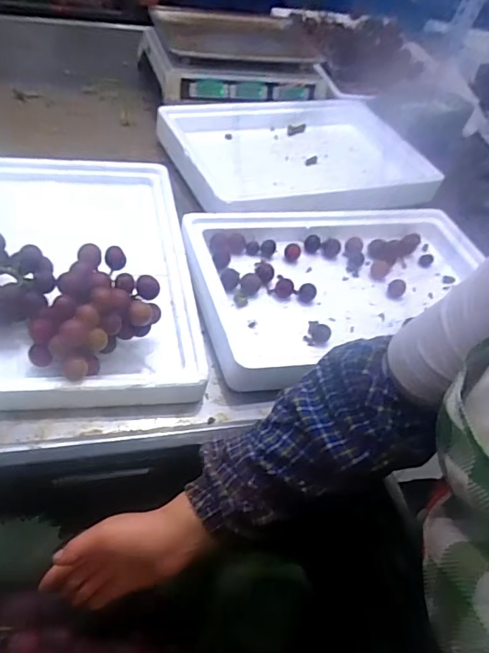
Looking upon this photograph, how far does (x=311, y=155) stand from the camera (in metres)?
0.959

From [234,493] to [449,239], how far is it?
601 millimetres

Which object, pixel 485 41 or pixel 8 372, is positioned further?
pixel 485 41

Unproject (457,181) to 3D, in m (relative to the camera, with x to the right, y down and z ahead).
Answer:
(0.372, -0.246, 0.975)

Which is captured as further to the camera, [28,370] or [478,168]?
[478,168]

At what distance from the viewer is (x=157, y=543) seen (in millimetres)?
389

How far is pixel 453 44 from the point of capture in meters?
1.365

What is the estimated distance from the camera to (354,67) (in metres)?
1.154

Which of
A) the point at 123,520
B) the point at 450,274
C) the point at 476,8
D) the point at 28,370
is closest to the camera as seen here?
the point at 123,520

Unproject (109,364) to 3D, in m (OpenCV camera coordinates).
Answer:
(-0.154, 0.045, 0.529)

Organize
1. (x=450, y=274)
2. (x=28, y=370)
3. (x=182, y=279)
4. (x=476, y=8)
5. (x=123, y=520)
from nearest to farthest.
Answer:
(x=123, y=520) → (x=28, y=370) → (x=182, y=279) → (x=450, y=274) → (x=476, y=8)

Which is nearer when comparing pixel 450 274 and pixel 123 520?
pixel 123 520

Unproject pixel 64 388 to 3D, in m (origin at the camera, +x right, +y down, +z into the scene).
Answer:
(-0.187, 0.066, 0.473)

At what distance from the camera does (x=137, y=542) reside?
0.387m

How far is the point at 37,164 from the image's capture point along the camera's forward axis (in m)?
0.724

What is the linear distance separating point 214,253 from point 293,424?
369 mm

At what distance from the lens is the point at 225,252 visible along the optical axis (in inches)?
28.36

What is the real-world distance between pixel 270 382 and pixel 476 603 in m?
0.324

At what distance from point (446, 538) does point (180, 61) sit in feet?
2.928

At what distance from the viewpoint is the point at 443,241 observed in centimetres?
82.7

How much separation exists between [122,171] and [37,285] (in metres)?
0.325

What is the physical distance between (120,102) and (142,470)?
77.0cm

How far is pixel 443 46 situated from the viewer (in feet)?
4.460
